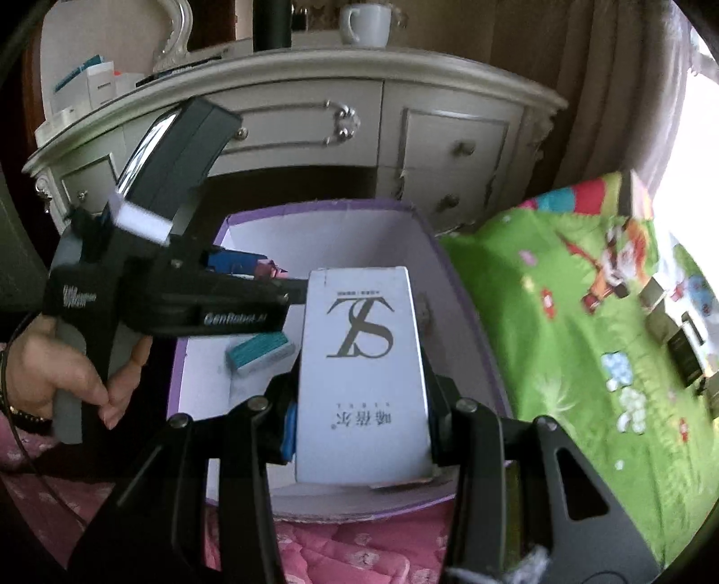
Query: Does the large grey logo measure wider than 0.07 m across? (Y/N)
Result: N
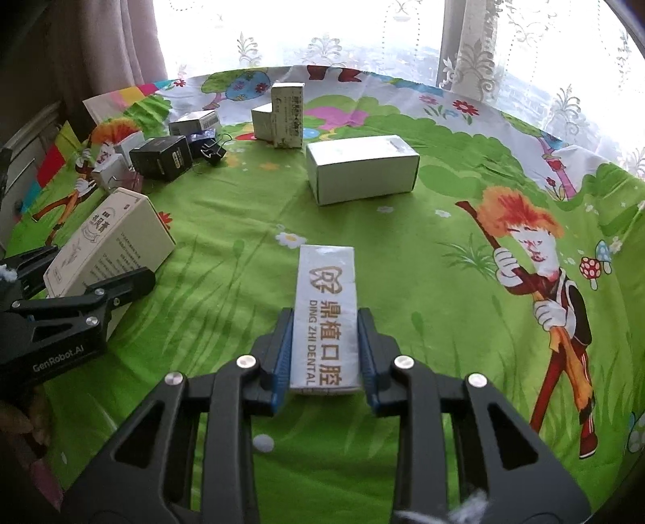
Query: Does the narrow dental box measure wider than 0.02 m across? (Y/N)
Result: Y
